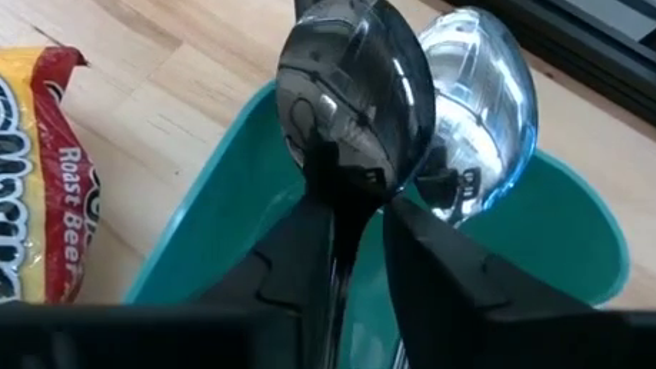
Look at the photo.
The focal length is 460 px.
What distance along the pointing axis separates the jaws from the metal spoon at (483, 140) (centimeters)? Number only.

1.4

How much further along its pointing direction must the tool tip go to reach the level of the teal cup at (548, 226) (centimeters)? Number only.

1.5

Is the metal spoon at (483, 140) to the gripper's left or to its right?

right

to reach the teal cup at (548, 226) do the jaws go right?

Yes

